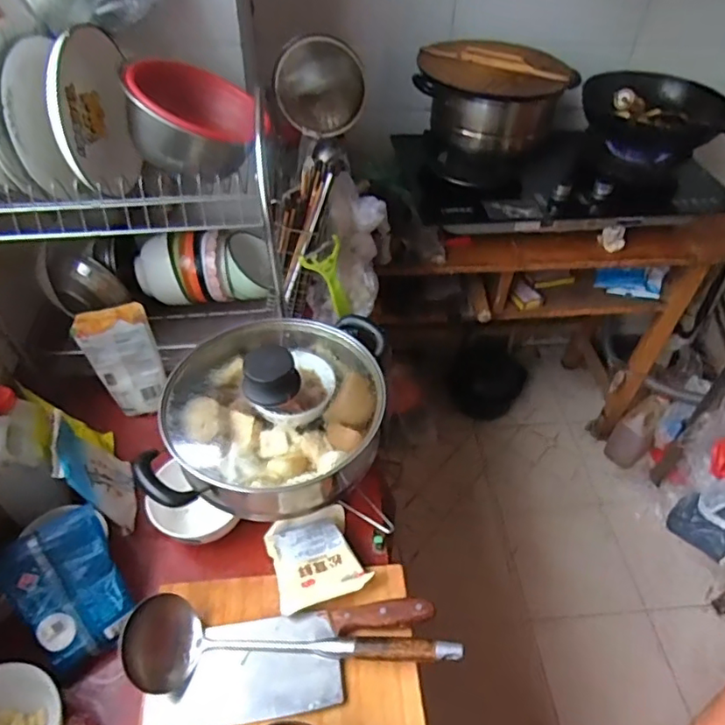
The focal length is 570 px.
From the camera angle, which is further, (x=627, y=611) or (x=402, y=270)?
(x=627, y=611)

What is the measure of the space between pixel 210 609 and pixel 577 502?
123.0 centimetres

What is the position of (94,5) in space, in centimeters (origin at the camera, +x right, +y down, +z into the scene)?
(-33.7, -44.9, 71.9)

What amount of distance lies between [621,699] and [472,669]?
0.337 m

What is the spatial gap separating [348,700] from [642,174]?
1.269 meters

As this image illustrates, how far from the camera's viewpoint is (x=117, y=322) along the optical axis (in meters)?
0.818

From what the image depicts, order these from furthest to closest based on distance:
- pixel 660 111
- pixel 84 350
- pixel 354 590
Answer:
pixel 660 111, pixel 84 350, pixel 354 590

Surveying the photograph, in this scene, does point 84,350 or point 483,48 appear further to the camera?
point 483,48

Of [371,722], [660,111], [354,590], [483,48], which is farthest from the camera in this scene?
[660,111]

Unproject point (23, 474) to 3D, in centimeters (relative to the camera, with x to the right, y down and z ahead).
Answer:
(-40.6, 13.4, 68.4)

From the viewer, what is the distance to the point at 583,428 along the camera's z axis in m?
1.787

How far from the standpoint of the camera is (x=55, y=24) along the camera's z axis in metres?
0.732

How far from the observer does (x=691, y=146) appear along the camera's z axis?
49.52 inches

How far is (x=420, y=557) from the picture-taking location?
145.9 centimetres

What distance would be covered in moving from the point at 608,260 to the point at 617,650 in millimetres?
911

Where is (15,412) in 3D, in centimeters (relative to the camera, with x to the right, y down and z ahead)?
(-43.6, 6.3, 71.8)

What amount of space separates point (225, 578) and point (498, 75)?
1.087 m

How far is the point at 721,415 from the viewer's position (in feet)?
4.549

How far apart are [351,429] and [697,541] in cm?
101.1

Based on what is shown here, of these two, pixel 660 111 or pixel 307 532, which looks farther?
pixel 660 111

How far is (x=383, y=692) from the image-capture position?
619 millimetres

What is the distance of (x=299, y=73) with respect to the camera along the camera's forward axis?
82.7cm

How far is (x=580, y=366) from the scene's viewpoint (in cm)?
195.8
